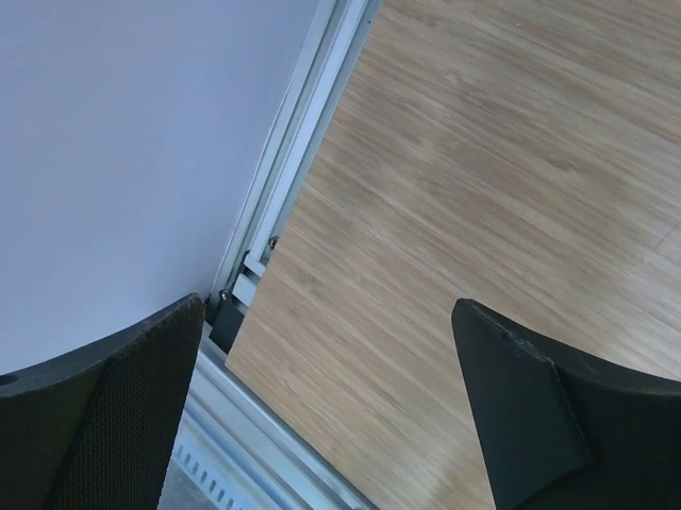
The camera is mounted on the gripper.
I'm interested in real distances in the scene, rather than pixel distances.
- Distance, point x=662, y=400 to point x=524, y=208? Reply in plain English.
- My estimate is 15.2 centimeters.
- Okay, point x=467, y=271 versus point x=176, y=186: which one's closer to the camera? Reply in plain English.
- Point x=467, y=271 is closer.
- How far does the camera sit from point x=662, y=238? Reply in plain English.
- Depth: 17.3 centimeters.
